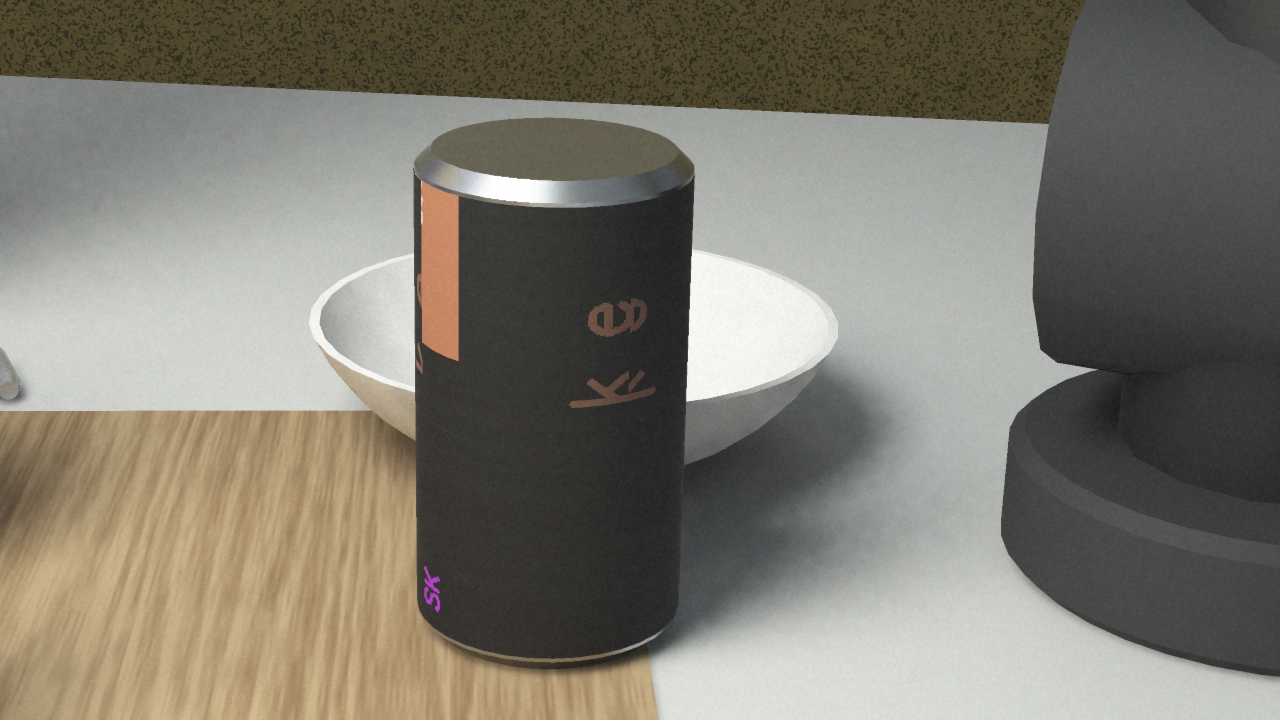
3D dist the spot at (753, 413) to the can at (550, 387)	12.2 cm.
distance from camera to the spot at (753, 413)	60.3 cm.
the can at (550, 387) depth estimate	49.3 cm.
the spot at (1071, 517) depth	54.9 cm.
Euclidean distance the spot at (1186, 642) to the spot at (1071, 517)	4.2 cm.
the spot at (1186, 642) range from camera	53.3 cm.
